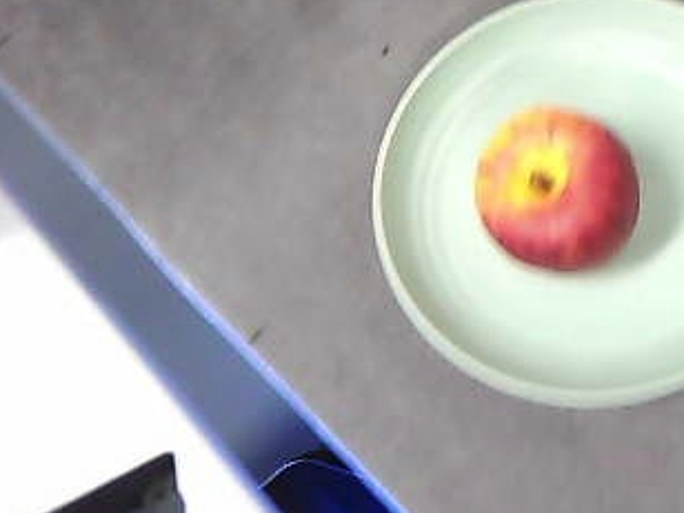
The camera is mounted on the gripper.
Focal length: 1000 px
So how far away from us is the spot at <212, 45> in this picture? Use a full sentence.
In this image, the depth of the spot at <212, 45> is roughly 54.0 centimeters.

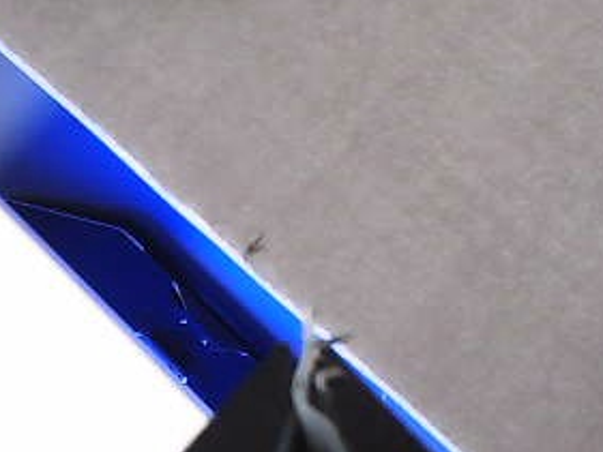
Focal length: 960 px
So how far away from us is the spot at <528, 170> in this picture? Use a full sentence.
In this image, the depth of the spot at <528, 170> is roughly 37.2 centimeters.

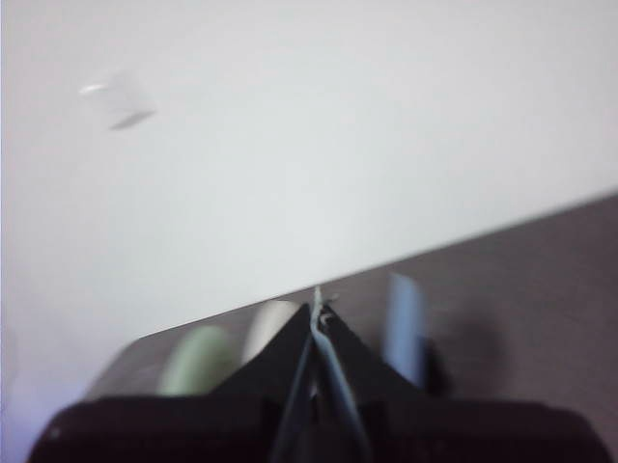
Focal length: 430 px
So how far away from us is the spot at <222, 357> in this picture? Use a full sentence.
In this image, the depth of the spot at <222, 357> is roughly 62.0 centimeters.

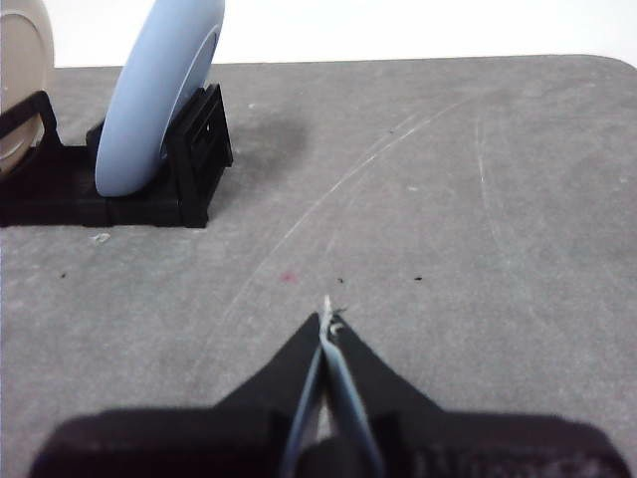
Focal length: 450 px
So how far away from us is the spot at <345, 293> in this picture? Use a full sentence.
In this image, the depth of the spot at <345, 293> is roughly 29.6 centimeters.

